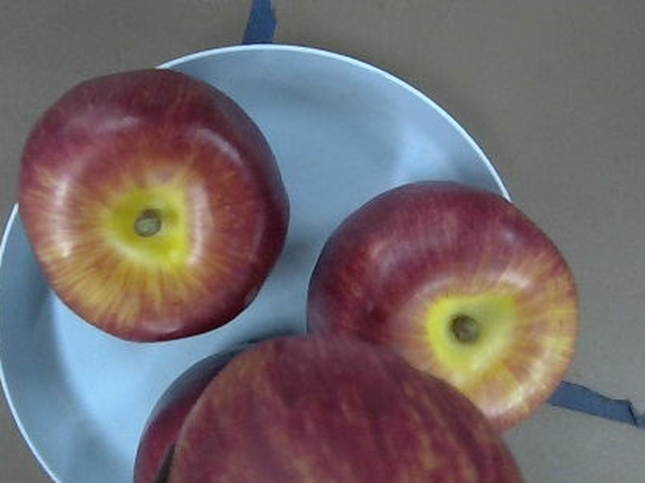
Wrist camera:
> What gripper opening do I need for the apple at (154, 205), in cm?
roughly 7.0 cm
